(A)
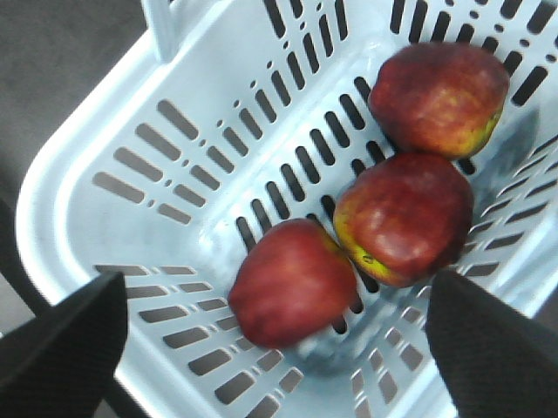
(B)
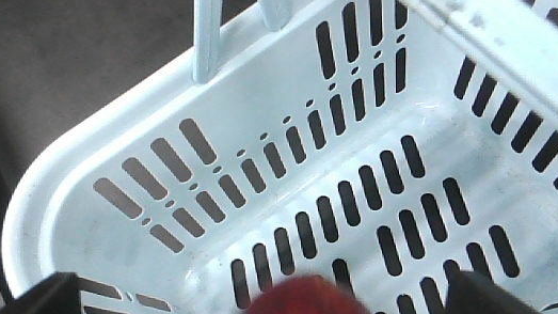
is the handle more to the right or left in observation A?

left

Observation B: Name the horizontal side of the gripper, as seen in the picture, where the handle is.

right

